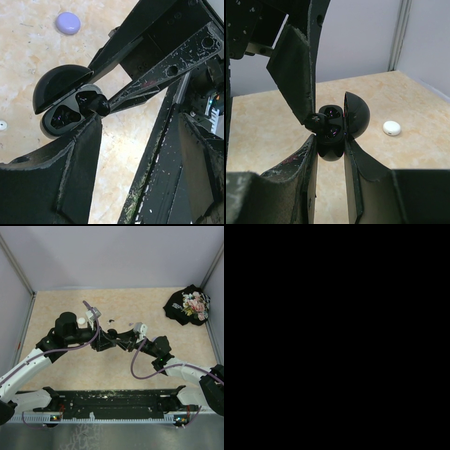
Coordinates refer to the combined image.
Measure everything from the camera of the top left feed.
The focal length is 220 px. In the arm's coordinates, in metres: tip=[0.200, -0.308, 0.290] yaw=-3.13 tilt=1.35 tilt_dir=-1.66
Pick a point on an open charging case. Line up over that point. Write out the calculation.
Open charging case: pixel (61, 88)
Going straight down, the gripper lands at: (77, 165)
Gap right in the picture ≈ -0.054 m
Gap up in the picture ≈ 0.013 m
Picture right, in the arm's axes = (cos(yaw), sin(yaw)) = (cos(-3.13), sin(-3.13)) = (-1.000, -0.012)
Picture up, in the arm's axes = (-sin(yaw), cos(yaw)) = (0.012, -1.000)
Move = gap right * picture right + gap up * picture up = -0.054 * (-1.000, -0.012) + 0.013 * (0.012, -1.000) = (0.054, -0.012) m
New position = tip + move = (0.200, -0.308) + (0.054, -0.012) = (0.254, -0.320) m
Distance to move = sqrt(0.054^2 + (-0.012)^2) = 0.055 m
Lined up to begin with (within 0.02 m)? 0.055 >= 0.02, so no
